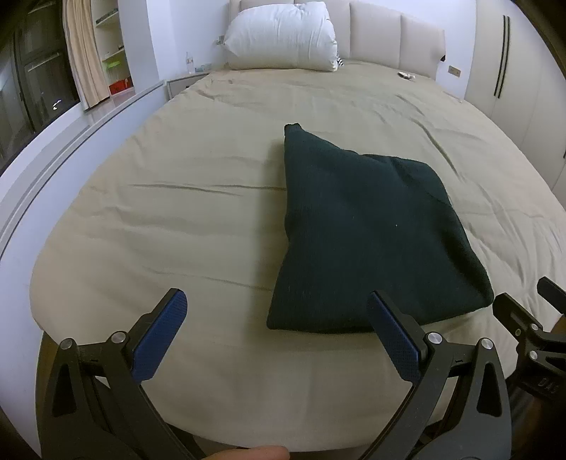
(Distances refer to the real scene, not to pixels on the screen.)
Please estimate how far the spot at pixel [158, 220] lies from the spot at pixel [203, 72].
That's roughly 1.607 metres.
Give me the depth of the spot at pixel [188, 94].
The depth is 0.635 metres.
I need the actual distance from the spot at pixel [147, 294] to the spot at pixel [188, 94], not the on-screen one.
Just about 0.734 metres.
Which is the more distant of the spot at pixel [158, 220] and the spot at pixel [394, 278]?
The spot at pixel [158, 220], by depth.
